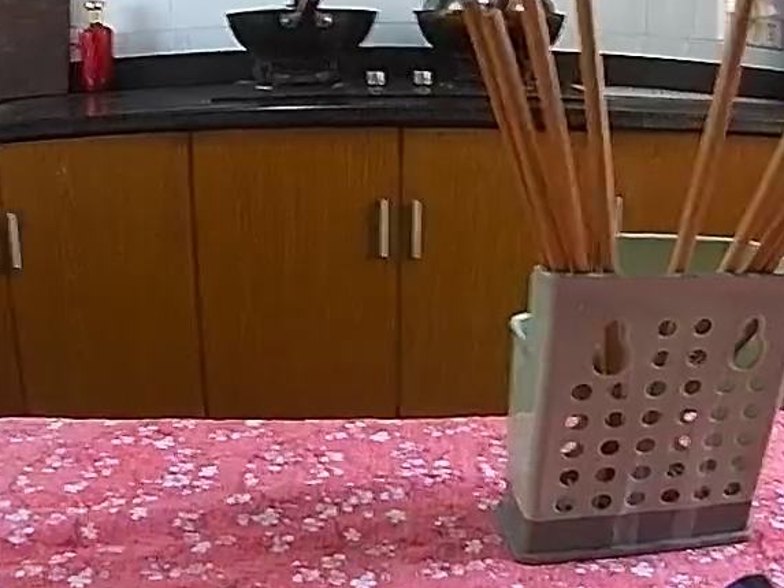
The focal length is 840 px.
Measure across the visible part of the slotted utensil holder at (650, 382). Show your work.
True size ≈ 15.8 cm
Edge pixels: (642, 550), (667, 235)
Size in the image = √((667 - 642)² + (550 - 235)²) = 316 px
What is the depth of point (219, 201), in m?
1.538
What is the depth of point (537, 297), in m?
0.356
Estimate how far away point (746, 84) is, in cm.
204.1
